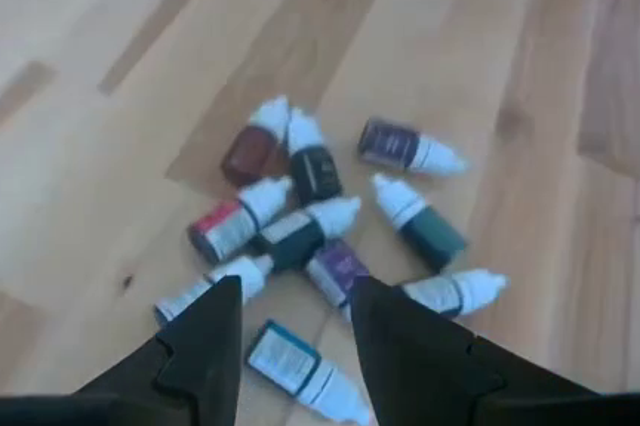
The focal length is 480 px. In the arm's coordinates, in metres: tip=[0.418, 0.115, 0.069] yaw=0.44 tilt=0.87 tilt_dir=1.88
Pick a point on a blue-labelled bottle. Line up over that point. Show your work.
Blue-labelled bottle: at (305, 369)
Spot straight below the gripper: (254, 354)
Gap right in the image ≈ 0.018 m
Gap up in the image ≈ -0.004 m
Image right, in the arm's axes = (cos(yaw), sin(yaw)) = (cos(0.44), sin(0.44)) = (0.905, 0.426)
Image up, in the arm's axes = (-sin(yaw), cos(yaw)) = (-0.426, 0.905)
Move = gap right × image right + gap up × image up = 0.018 × (0.905, 0.426) + (-0.004) × (-0.426, 0.905) = (0.018, 0.004) m
Target = tip + move = (0.418, 0.115) + (0.018, 0.004) = (0.436, 0.119) m
Length of the move = √(0.018² + 0.004²) = 0.018 m
Already lined up (within 0.02 m)? 0.018 < 0.02, so yes
